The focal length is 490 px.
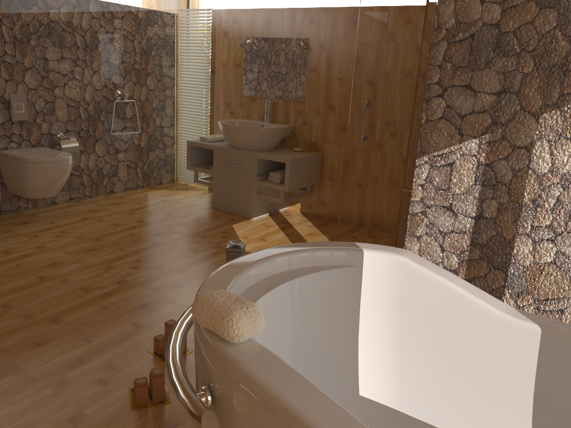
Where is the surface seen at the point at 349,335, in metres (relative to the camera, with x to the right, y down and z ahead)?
(0.21, 0.40, 1.64)

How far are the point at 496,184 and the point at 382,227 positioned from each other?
48.9 inches

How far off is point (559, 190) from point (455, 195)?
0.45 metres

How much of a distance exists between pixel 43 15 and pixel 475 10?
3.24 m

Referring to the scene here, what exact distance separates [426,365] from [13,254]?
8.89 ft

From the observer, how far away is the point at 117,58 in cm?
446

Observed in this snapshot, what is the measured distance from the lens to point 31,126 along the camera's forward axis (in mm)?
3944

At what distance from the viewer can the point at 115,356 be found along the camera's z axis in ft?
7.01

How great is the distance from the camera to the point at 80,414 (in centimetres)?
177

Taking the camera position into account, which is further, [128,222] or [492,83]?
[128,222]

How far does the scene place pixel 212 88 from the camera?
4.85m

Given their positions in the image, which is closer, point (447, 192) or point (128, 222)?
point (447, 192)

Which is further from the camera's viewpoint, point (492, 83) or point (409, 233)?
point (409, 233)

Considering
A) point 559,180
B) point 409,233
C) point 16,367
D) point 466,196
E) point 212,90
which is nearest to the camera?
point 16,367

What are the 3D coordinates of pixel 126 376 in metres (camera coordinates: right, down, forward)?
(-0.64, 0.66, 2.01)

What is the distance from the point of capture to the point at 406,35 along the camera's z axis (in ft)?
10.4

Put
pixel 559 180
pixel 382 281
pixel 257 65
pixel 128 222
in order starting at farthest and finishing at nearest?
pixel 257 65 > pixel 128 222 > pixel 559 180 > pixel 382 281

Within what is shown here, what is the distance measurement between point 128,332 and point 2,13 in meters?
2.73

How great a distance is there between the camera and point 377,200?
136 inches

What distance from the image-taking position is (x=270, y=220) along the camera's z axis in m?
4.23

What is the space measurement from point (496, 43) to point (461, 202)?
75cm

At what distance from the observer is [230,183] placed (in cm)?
430

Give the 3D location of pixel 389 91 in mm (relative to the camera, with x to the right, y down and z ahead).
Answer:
(681, -802, 3239)
